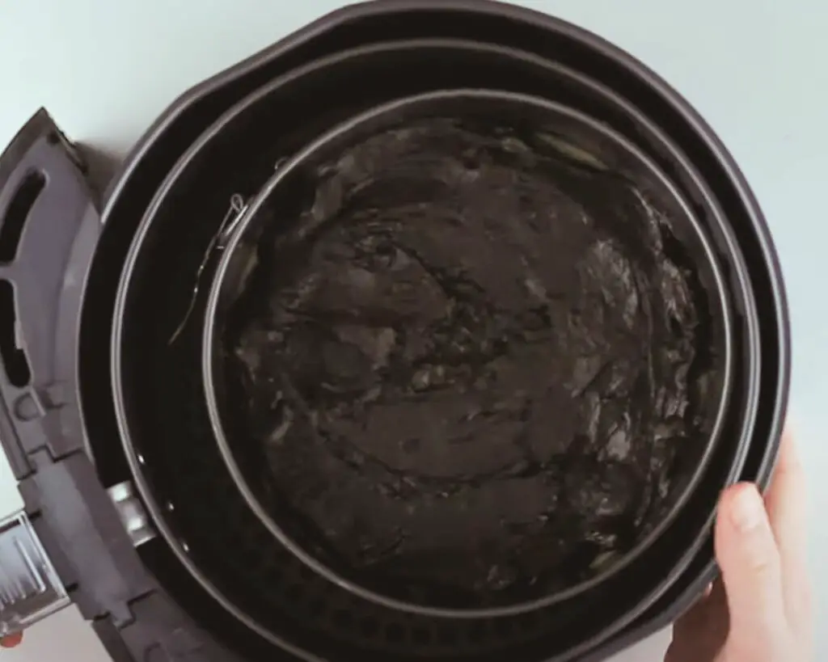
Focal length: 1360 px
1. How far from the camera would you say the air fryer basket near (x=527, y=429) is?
46.1cm
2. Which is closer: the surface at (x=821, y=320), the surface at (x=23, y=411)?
the surface at (x=23, y=411)
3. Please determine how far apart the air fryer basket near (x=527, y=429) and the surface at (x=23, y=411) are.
16.6cm
